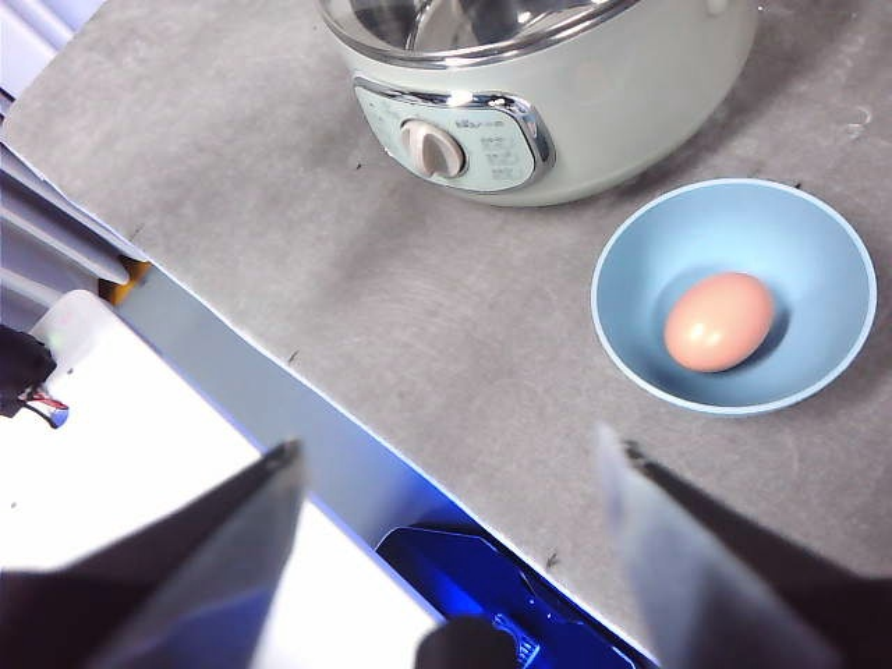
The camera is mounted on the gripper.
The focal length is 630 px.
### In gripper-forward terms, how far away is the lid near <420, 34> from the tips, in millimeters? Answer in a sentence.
The approach depth from the fingertips to the lid near <420, 34> is about 321 millimeters.

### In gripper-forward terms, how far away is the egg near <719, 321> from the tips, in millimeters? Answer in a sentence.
The approach depth from the fingertips to the egg near <719, 321> is about 170 millimeters.

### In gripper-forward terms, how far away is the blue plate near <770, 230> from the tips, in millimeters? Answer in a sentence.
The approach depth from the fingertips to the blue plate near <770, 230> is about 202 millimeters.

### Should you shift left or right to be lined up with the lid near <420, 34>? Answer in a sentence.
Horizontally, the lid near <420, 34> is offset from the gripper to the left.

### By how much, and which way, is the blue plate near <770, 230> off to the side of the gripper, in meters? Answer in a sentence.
The side offset from the fingertips to the blue plate near <770, 230> works out to 0.159 meters right.

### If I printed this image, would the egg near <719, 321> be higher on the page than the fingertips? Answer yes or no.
Yes.

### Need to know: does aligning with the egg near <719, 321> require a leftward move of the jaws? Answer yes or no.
no

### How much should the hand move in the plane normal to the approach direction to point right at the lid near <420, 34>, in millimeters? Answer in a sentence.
Aligning the claw with the lid near <420, 34> in the end effector's frame takes 22 millimeters left and 104 millimeters up.

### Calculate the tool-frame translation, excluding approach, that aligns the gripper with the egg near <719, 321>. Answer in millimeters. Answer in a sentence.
To center the egg near <719, 321> on the tool axis, the gripper moves 127 millimeters right and 32 millimeters down.

